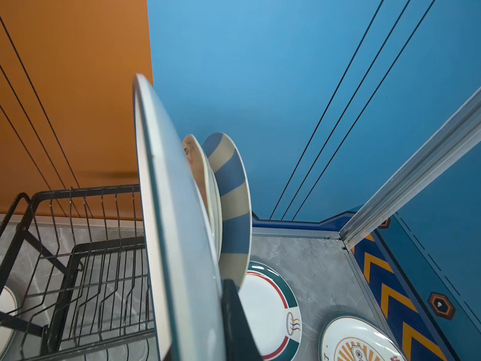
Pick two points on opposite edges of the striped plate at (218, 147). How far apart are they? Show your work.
Physical span ~ 15.8 cm
Edge pixels: (220, 132), (242, 285)
Apparent span = sqrt((242 - 220)**2 + (285 - 132)**2) = 155 px
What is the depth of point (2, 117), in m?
0.380
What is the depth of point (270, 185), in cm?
52.2
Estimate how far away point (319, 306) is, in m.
0.487
